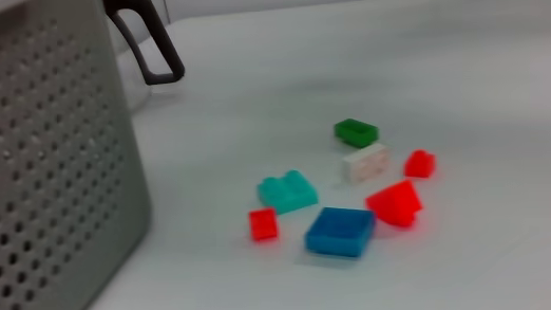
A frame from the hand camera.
1. Edge to edge, how wide is the small white block at (368, 162) in centimeters? A rough figure will do. Don't use digits.
two centimetres
2. Which of the green block at (359, 134) or the small red block at (263, 219) is the shorter distance from the camera?
the small red block
3. Of the grey perforated storage bin and the small white block at (368, 162), which sits deeper in the scene?
the small white block
4. Is the breadth of the small red block at (263, 219) smaller than 3 centimetres? (Y/N)
Y
